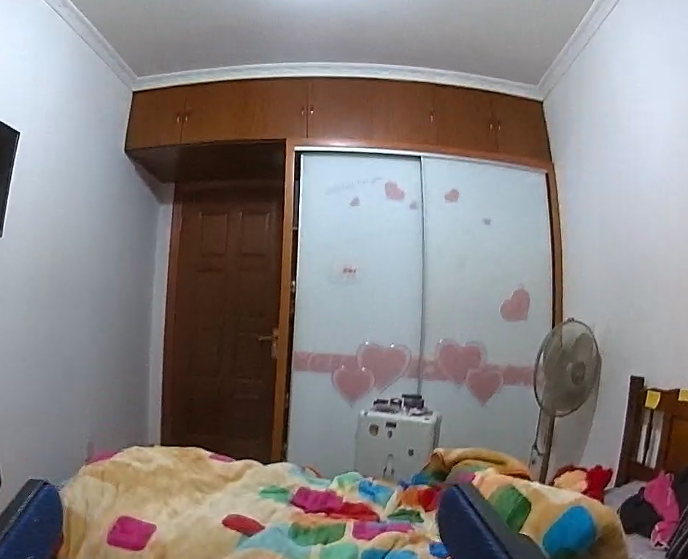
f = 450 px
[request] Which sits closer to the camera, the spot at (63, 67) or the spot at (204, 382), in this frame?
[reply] The spot at (63, 67)
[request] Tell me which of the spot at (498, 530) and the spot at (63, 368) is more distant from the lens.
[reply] The spot at (63, 368)
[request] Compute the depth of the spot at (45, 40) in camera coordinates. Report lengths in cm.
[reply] 156 centimeters
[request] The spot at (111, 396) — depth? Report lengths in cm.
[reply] 230 centimeters
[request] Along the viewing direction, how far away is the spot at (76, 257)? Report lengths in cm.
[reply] 197 centimeters
